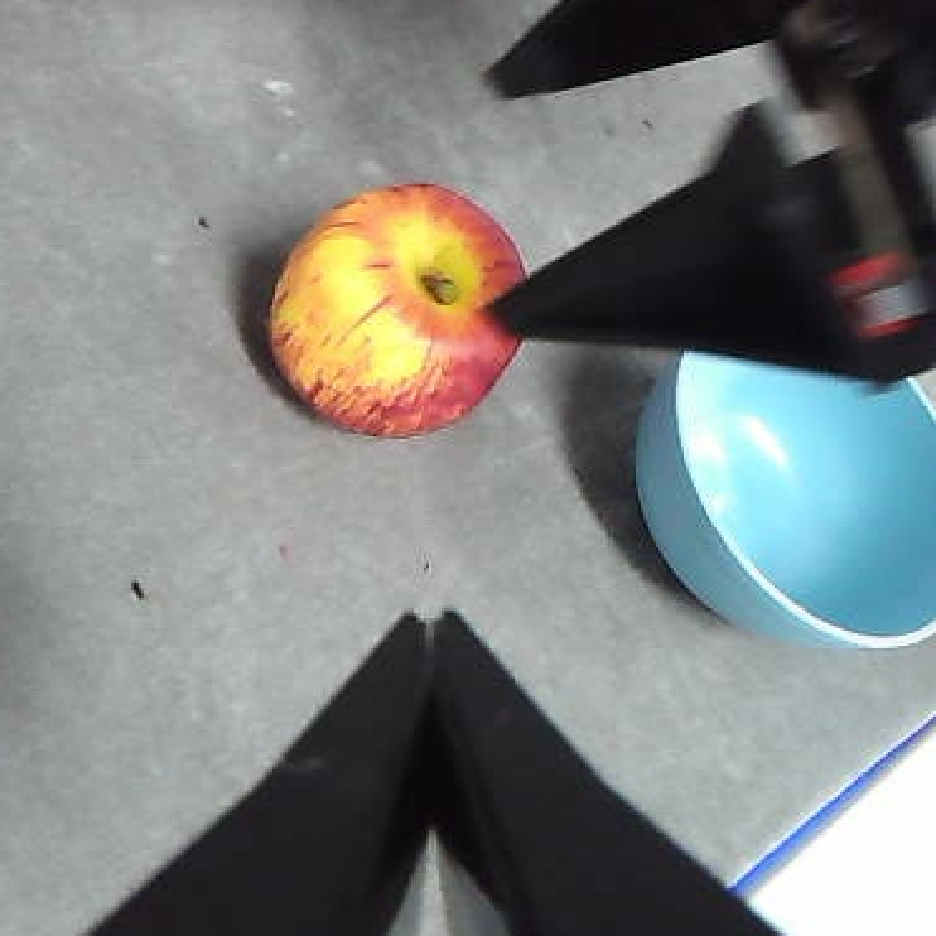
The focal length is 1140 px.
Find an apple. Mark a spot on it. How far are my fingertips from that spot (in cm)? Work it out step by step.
Where the fingertips would meet: pixel (442, 642), depth ≈ 12.3 cm
Apple: pixel (389, 341), depth ≈ 31.2 cm
Forward = object depth - fingertip depth = 31.2 - 12.3 = 18.9 cm
Right of the fingertips ≈ -1.3 cm
Down from the fingertips ≈ -3.7 cm
Straight-line distance = √(forward² + right² + down²) = √(18.9² + (-1.3)² + (-3.7)²) = 19.3 cm
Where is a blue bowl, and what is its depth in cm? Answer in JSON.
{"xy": [803, 498], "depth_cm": 42.2}
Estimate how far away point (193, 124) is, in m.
0.387
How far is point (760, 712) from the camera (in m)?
0.387
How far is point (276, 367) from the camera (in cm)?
36.0
